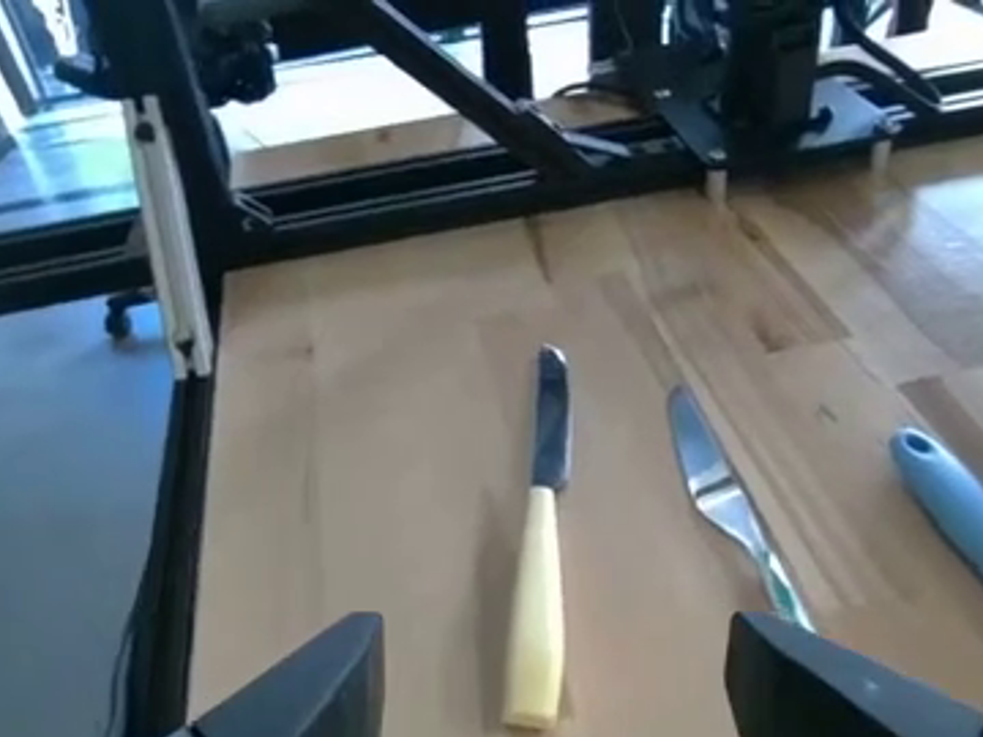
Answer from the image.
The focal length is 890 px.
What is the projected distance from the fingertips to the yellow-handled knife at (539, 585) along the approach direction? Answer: ~197 mm
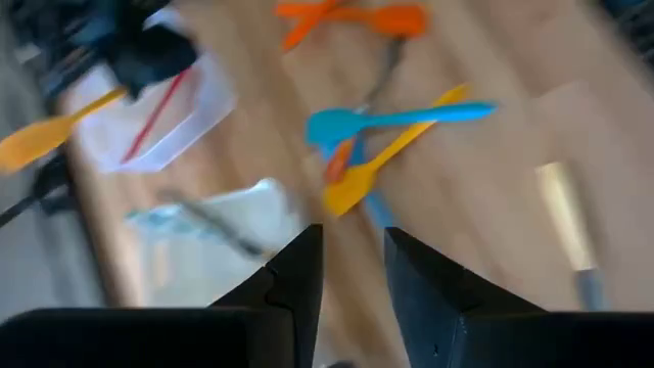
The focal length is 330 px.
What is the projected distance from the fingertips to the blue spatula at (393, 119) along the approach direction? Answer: ~285 mm
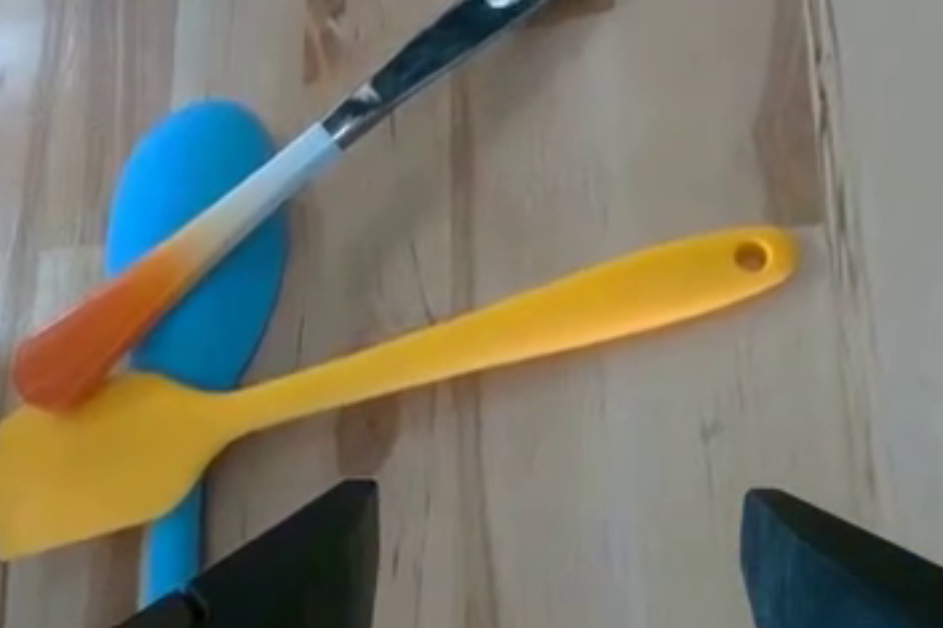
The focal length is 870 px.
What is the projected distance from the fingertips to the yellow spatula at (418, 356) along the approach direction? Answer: ~97 mm
